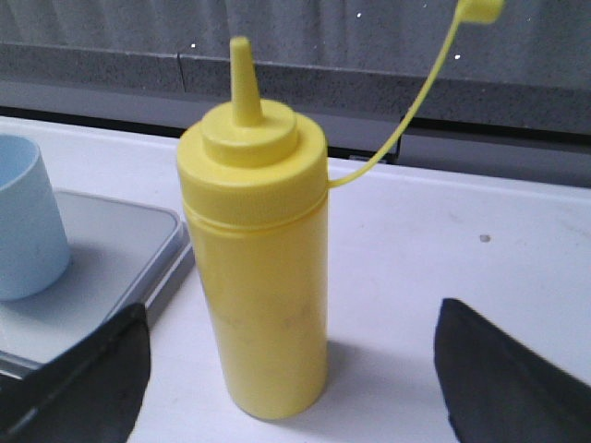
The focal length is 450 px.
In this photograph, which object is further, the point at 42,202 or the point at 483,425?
the point at 42,202

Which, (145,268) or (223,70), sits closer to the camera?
(145,268)

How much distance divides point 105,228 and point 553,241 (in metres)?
0.351

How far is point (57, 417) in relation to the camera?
68 millimetres

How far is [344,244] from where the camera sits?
1.230 feet

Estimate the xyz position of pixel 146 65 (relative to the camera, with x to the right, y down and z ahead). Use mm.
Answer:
(-149, -147, 465)

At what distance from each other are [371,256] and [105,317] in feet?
0.650

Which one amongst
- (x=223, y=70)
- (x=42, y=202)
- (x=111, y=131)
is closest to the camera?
(x=42, y=202)

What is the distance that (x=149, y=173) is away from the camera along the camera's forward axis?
0.466m

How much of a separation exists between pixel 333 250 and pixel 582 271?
0.604 feet

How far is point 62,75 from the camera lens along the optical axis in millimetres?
507

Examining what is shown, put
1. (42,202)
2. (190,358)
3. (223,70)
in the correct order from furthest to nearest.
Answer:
(223,70) > (190,358) > (42,202)

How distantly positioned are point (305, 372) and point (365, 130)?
281 millimetres

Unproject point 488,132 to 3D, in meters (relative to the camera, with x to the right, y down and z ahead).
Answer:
(0.187, -0.075, 0.439)

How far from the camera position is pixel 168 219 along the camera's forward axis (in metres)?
0.353

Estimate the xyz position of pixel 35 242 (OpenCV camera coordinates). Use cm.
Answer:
(-15.3, 1.9, 27.2)

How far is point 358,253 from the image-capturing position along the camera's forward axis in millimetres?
366

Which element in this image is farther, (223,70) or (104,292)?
(223,70)

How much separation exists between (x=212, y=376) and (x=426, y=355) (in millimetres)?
135

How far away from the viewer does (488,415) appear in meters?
0.082

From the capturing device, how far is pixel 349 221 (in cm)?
39.8

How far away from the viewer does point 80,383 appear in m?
0.074

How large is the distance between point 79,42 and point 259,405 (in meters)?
0.428
